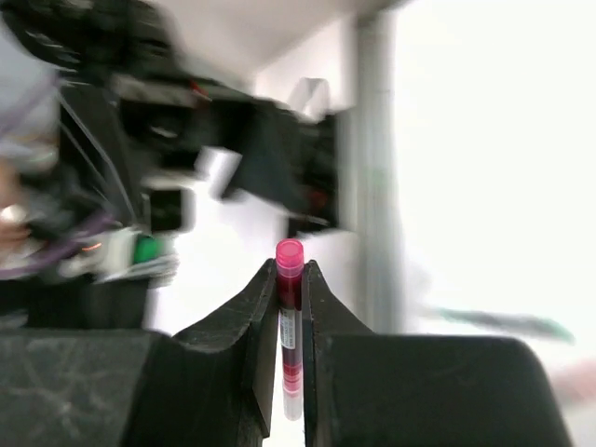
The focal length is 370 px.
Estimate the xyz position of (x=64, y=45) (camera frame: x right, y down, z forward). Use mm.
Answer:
(-156, -114, 234)

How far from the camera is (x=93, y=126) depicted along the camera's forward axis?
17.2 centimetres

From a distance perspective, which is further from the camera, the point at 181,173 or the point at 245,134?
the point at 181,173

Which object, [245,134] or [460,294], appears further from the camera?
[460,294]

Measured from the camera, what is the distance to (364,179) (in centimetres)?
51.9

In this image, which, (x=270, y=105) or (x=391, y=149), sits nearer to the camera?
(x=270, y=105)

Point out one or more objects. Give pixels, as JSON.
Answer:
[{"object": "held red pen", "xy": [291, 312]}]

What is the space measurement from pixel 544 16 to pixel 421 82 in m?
0.146

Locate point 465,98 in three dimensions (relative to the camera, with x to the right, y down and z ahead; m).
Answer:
(0.194, -0.149, 0.442)

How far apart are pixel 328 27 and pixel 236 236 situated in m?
0.409

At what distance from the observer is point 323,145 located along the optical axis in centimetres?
57.5

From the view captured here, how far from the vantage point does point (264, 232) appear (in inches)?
24.95

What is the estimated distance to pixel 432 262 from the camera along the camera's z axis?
42.3 centimetres

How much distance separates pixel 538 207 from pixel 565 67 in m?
0.150

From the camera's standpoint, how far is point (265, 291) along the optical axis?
10.6cm

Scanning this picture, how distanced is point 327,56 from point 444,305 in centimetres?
45.0

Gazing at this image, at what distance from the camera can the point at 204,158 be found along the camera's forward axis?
290 millimetres

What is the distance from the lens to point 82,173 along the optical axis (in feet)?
0.689
